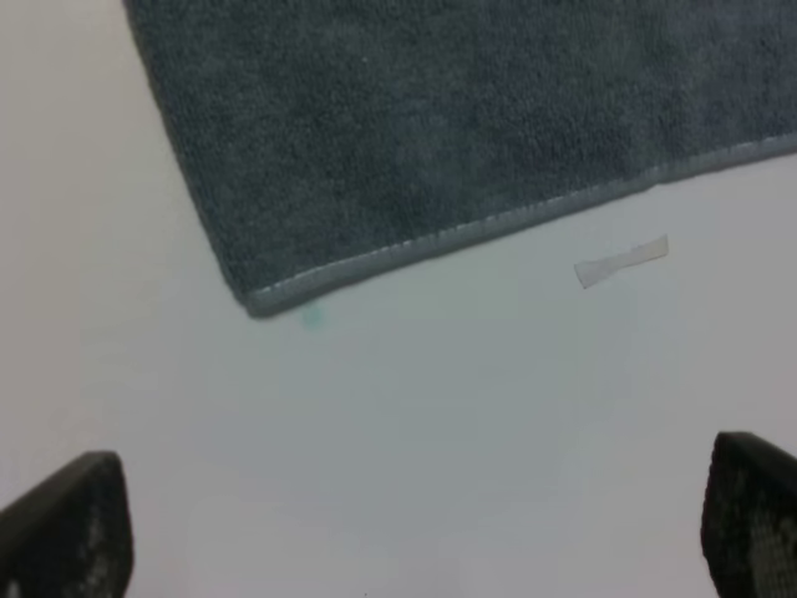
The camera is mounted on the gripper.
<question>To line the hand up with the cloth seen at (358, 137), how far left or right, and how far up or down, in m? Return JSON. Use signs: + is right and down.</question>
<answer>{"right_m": -0.012, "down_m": -0.025}</answer>
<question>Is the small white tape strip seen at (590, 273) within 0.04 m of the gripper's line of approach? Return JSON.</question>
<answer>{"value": false}</answer>
